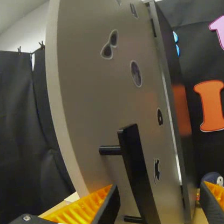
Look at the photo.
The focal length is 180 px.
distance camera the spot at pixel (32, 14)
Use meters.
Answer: Roughly 1.625 meters.
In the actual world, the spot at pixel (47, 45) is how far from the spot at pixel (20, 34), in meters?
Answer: Estimated: 2.146 meters.
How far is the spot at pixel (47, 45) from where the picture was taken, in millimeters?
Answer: The depth is 129 millimeters.
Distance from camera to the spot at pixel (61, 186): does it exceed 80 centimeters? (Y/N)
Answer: Y
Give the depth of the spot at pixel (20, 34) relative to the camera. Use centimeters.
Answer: Looks like 170.0 centimeters.
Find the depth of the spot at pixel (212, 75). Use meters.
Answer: Close to 0.758 meters.
